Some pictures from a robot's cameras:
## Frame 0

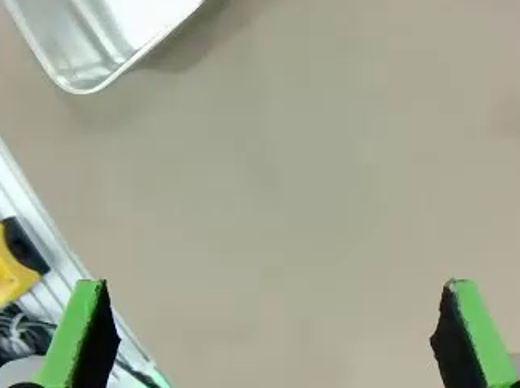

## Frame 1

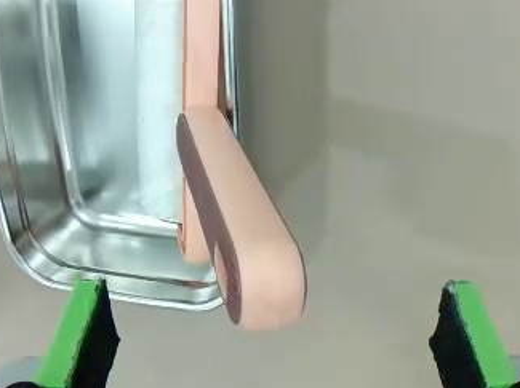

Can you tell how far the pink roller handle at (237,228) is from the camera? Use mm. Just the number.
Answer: 136
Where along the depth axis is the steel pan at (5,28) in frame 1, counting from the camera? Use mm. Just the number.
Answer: 254
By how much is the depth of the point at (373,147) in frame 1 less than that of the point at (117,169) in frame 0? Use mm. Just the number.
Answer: 119
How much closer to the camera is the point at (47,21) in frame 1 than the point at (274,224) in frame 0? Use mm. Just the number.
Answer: 85
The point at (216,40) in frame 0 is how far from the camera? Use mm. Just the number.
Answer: 338
